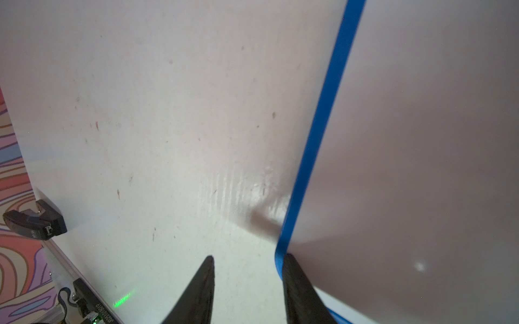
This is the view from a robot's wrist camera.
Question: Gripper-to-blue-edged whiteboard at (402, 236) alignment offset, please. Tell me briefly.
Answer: 2.5 inches right and 1.1 inches up, then it's aligned.

